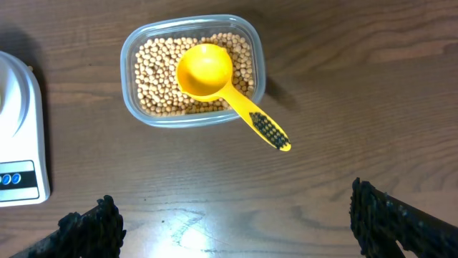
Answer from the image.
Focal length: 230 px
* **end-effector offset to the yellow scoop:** 0.027m to the left, then 0.021m up, then 0.200m forward
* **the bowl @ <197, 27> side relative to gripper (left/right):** left
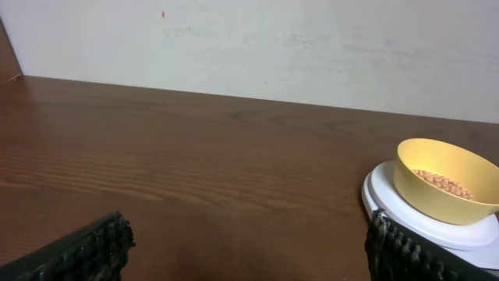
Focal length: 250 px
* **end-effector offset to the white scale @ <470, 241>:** 0.228m to the right, then 0.136m down, then 0.118m forward
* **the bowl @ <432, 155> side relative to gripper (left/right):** right
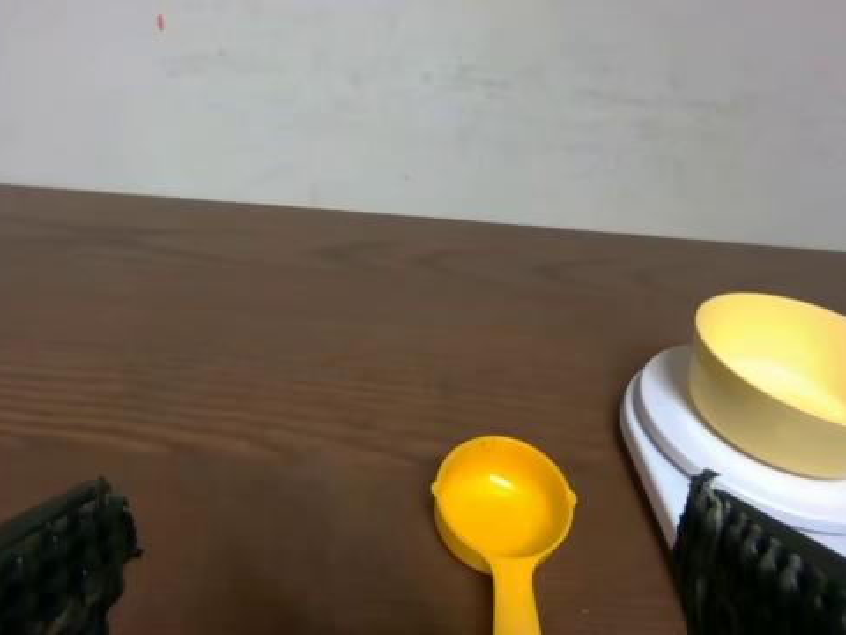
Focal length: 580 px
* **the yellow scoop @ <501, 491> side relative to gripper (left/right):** right
